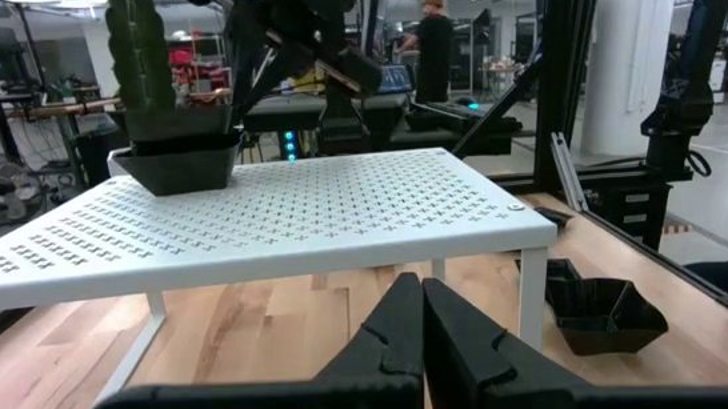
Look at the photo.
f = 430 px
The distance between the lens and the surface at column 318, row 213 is 10.8 inches.
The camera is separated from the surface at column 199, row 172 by 13.5 inches.
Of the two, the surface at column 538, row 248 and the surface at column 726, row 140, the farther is the surface at column 726, row 140.
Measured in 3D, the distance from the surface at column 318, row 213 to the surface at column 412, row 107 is 34.3 inches.
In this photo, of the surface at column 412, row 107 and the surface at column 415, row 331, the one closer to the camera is the surface at column 415, row 331.
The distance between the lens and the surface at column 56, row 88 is 134.7 inches.
